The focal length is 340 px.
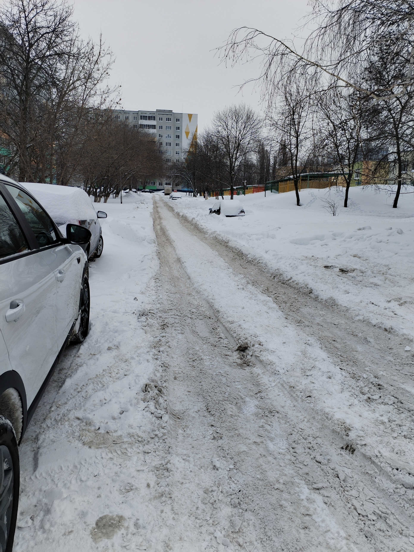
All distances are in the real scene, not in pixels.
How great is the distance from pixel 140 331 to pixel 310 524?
2838mm

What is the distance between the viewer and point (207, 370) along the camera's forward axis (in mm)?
3406

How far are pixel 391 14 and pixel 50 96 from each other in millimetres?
13283

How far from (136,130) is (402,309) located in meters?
38.8

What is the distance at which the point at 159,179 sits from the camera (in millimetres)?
71500

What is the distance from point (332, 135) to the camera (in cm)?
686

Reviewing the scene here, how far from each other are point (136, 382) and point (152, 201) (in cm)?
4195

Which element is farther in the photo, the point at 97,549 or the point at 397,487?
the point at 397,487

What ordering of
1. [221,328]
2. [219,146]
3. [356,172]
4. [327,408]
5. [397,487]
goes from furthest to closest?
[219,146]
[356,172]
[221,328]
[327,408]
[397,487]

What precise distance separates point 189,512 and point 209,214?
69.8 ft

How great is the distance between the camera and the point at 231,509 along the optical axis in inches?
74.7

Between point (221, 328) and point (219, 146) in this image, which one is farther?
point (219, 146)

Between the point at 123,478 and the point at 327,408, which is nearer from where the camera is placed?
the point at 123,478

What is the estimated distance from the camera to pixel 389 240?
8953 mm

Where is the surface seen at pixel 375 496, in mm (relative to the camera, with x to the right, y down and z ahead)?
(998, 1301, 1992)

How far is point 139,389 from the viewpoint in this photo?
2963 millimetres

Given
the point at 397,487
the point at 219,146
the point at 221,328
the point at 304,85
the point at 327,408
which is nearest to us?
the point at 397,487

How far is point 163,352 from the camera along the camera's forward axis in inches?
146

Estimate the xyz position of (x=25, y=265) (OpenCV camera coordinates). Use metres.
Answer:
(-1.10, -0.06, 2.04)

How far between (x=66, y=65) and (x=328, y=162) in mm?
11575

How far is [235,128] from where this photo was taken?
39.9 m

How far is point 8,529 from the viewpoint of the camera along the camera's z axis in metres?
1.44

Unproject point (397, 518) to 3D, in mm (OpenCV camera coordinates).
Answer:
(1051, 1332, 1856)
